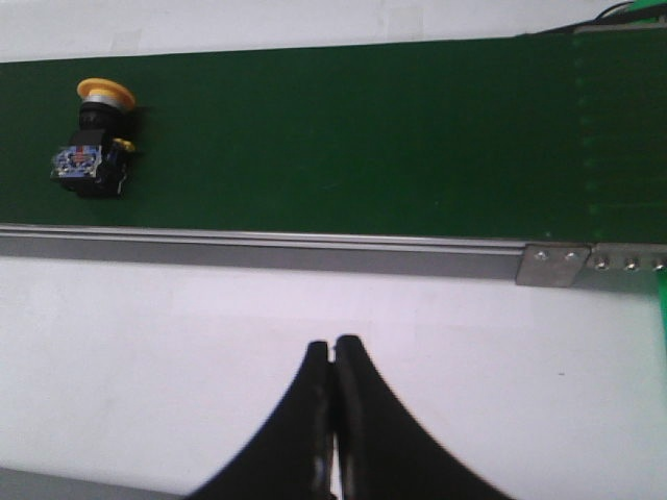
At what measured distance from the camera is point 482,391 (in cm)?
32.7

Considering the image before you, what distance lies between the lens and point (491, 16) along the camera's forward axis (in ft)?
1.456

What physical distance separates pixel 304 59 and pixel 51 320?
28.2 centimetres

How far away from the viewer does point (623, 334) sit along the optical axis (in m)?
0.325

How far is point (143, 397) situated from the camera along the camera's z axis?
14.47 inches

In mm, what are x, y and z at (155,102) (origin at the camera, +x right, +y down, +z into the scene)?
(-131, -102, 388)

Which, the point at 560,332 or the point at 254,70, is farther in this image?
the point at 254,70

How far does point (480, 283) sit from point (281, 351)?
147 millimetres

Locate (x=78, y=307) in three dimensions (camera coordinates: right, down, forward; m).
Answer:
(-0.198, 0.055, 0.408)

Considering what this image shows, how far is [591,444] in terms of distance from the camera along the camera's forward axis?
30.4 cm

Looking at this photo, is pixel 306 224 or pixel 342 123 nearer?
pixel 306 224

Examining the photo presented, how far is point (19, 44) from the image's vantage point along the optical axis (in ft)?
1.824

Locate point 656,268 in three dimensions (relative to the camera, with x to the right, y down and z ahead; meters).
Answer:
(0.177, 0.016, 0.281)

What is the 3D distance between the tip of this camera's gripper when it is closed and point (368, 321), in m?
0.246

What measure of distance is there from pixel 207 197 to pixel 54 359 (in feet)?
0.596

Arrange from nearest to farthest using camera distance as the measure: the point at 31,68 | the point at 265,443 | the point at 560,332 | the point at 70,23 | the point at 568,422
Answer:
1. the point at 265,443
2. the point at 568,422
3. the point at 560,332
4. the point at 31,68
5. the point at 70,23

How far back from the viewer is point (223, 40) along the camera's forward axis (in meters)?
0.499

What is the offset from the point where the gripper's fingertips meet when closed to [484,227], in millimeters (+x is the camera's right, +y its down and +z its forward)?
(86, -38, 181)

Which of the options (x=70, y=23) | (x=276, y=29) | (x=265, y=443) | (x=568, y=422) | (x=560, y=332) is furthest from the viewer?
(x=70, y=23)

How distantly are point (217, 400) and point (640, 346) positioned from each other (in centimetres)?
27.6

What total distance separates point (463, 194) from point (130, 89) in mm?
265

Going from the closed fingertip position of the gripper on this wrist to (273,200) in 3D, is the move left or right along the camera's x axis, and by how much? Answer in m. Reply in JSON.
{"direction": "left", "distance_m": 0.040}

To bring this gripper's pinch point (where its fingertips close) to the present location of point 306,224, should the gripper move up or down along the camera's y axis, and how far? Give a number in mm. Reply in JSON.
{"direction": "up", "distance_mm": 40}

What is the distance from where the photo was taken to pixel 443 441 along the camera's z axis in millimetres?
320

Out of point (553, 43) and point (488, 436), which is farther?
point (553, 43)

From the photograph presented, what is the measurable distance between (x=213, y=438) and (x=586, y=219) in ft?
0.889

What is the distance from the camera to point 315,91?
36.2cm
